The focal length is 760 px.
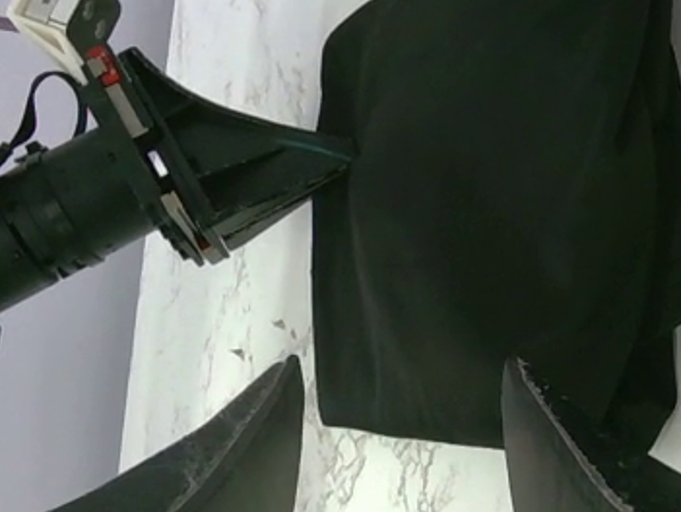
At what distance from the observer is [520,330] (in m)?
0.245

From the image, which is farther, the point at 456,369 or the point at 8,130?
the point at 8,130

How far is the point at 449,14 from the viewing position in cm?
30.6

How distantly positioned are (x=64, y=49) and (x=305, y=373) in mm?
204

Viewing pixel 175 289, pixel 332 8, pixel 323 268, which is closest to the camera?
pixel 323 268

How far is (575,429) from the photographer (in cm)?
10.2

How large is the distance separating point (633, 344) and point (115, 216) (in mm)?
243

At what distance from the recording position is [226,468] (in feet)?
0.306

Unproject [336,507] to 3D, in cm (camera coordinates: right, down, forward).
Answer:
(-0.2, 12.7, 38.1)

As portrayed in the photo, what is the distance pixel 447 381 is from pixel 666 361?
86 mm

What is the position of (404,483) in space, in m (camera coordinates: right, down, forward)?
(0.028, 0.100, 0.331)

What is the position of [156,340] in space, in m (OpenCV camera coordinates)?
(-0.164, 0.076, 0.697)

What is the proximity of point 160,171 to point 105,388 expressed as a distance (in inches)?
19.83

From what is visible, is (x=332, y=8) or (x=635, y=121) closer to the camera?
(x=635, y=121)

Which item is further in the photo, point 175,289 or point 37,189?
point 175,289

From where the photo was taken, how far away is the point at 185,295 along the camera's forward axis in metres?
0.637

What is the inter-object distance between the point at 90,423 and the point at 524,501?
30.00 inches

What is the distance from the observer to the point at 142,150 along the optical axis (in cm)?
35.8

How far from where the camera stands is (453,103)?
29.5 centimetres

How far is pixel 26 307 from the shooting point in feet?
2.541

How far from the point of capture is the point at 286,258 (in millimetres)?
467

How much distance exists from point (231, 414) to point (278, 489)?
0.56 inches

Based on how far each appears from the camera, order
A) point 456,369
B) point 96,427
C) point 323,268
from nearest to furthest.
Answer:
point 456,369 < point 323,268 < point 96,427
